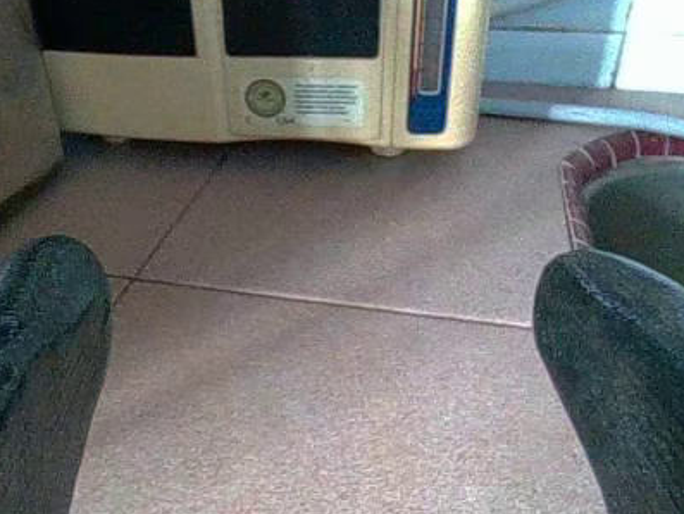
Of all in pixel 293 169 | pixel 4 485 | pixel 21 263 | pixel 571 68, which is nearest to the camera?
pixel 4 485

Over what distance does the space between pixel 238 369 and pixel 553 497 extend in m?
0.109

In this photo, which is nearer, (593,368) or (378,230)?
(593,368)

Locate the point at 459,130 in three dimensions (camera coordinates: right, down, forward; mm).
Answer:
(56, -61, 341)

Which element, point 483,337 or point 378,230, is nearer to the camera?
point 483,337

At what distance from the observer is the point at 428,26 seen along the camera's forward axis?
0.314 m

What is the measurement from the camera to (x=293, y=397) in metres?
0.232

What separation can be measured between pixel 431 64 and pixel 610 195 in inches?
5.87

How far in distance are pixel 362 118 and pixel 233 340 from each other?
0.450 ft

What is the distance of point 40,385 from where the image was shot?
0.070 m

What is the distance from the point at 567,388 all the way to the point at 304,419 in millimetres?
138

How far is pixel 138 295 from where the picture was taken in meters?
0.277

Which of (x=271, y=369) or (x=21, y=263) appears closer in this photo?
(x=21, y=263)

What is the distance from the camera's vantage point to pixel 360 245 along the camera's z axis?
1.024ft

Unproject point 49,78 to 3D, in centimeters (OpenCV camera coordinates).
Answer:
(-15.0, -9.1, 34.7)

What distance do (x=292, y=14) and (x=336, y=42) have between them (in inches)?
0.93

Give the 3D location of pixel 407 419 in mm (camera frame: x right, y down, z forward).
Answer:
(21, 52, 226)

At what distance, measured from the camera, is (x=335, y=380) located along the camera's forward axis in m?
0.240

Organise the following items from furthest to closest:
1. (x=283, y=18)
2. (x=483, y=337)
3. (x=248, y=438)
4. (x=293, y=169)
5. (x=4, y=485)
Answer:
(x=293, y=169)
(x=283, y=18)
(x=483, y=337)
(x=248, y=438)
(x=4, y=485)

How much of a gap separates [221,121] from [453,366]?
175 mm

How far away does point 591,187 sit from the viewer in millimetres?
393

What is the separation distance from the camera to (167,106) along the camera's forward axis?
0.345 metres

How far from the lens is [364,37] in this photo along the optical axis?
318 millimetres
